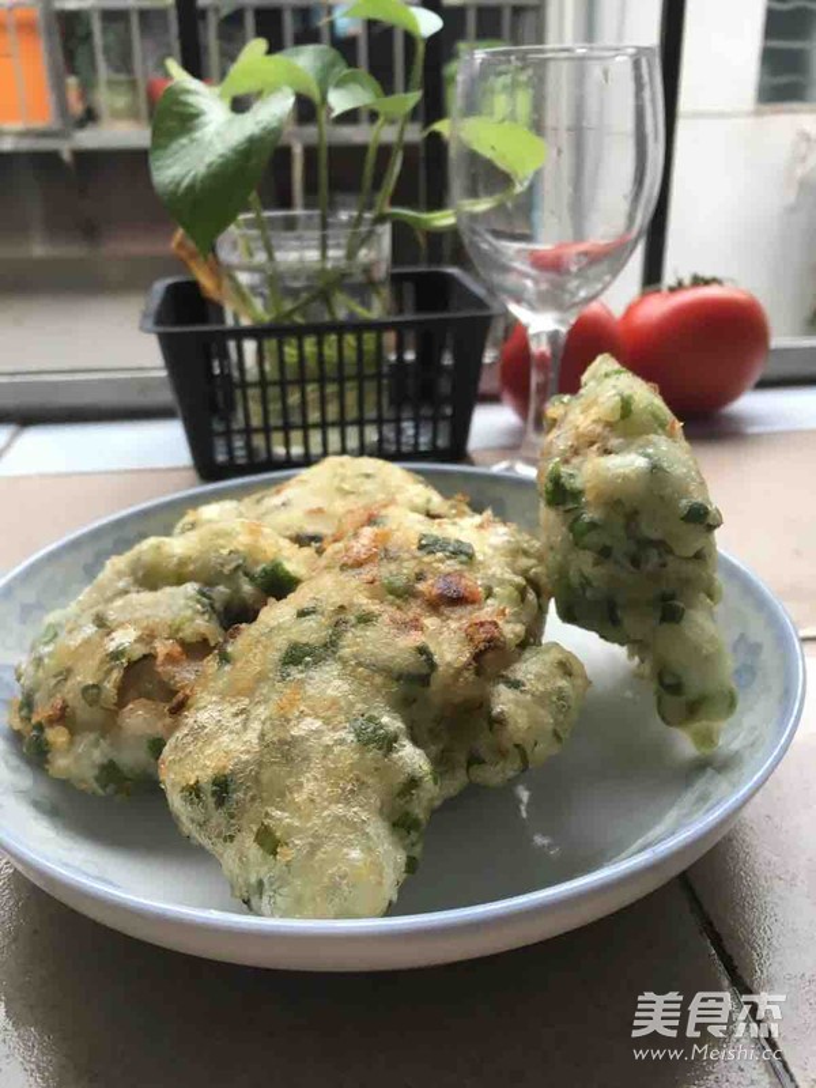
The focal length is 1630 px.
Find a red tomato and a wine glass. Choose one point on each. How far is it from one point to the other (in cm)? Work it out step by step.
Red tomato: pixel (697, 344), depth ≈ 70.6 cm
Wine glass: pixel (565, 192), depth ≈ 60.4 cm
Difference in the image plane ≈ 8.0 cm
Depth difference = 70.6 - 60.4 = 10.2 cm
Total distance = √(difference in the image plane² + depth difference²) = √(8.0² + 10.2²) = 13.0 cm
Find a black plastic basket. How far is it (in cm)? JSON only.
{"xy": [327, 377], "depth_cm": 63.8}
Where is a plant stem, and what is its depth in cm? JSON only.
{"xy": [393, 155], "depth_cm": 66.4}
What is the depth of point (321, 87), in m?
0.617
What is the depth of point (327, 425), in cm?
64.5
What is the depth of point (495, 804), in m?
0.430
